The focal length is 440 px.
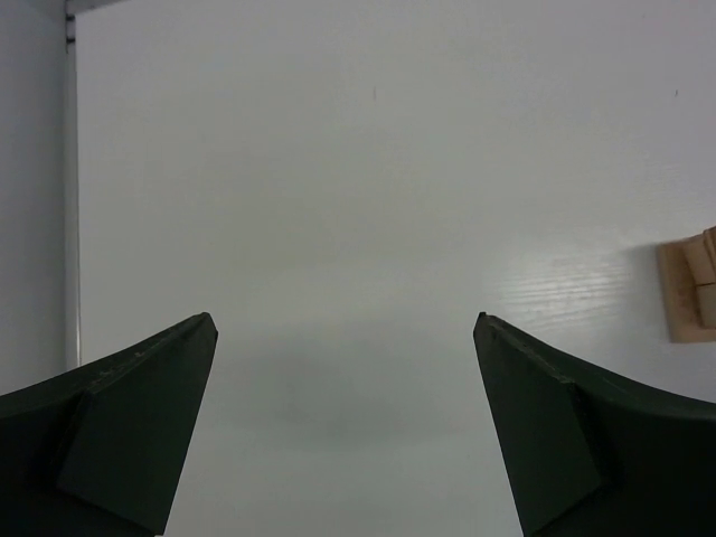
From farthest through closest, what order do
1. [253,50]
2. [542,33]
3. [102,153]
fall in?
[102,153] > [253,50] > [542,33]

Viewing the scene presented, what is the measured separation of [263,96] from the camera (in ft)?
1.424

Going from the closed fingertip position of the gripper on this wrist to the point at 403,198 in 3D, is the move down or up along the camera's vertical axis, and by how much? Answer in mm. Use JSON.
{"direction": "up", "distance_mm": 81}

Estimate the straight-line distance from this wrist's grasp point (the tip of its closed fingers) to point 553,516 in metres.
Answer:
0.082

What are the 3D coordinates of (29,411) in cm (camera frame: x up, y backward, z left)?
(-2.3, -6.9, 5.3)

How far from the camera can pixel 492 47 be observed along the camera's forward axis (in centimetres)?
38.7

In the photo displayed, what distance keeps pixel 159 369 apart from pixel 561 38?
16.22 inches

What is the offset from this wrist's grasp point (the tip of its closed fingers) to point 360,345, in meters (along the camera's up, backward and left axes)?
(-0.048, -0.234, -0.005)

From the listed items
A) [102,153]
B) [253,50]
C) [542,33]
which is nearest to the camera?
[542,33]

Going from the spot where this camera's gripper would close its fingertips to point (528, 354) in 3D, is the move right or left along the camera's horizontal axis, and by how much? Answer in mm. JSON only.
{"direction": "right", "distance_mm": 46}

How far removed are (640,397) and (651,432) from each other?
0.019 m

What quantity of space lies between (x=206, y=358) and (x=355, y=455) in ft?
0.887

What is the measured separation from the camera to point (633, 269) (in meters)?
0.341

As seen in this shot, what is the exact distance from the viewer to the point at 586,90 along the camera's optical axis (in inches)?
14.34

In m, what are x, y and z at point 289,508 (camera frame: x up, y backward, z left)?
(-0.210, -0.382, 0.064)

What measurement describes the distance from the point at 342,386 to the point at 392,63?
0.299 metres

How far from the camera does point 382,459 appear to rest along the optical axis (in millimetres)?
369

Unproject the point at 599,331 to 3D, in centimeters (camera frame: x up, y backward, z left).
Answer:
(-4.9, -34.2, -18.6)

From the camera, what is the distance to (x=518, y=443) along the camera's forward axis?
0.108 m

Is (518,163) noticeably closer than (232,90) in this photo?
Yes

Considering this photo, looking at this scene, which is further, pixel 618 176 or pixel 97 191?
pixel 97 191

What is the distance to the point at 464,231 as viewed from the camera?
374 mm

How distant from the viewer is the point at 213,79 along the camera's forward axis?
17.72 inches

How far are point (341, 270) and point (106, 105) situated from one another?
32.9 centimetres

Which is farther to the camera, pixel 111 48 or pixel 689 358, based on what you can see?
pixel 111 48

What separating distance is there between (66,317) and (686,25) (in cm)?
64.8

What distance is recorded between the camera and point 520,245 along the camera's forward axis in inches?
14.28
